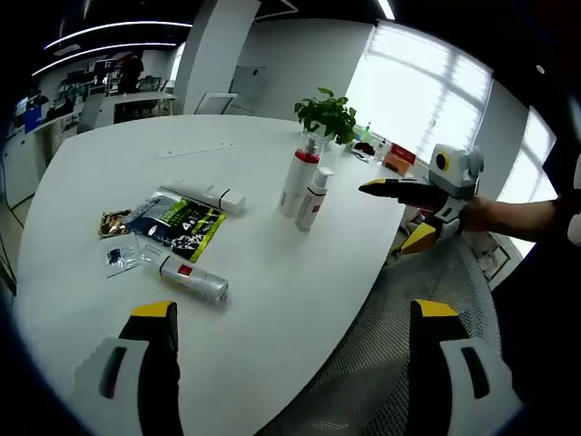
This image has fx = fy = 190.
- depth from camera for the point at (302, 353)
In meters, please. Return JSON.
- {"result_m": 0.183}
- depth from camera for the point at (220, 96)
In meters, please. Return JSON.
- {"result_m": 1.060}
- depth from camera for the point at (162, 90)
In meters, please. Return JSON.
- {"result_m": 2.590}
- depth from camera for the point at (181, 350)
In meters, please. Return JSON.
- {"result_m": 0.139}
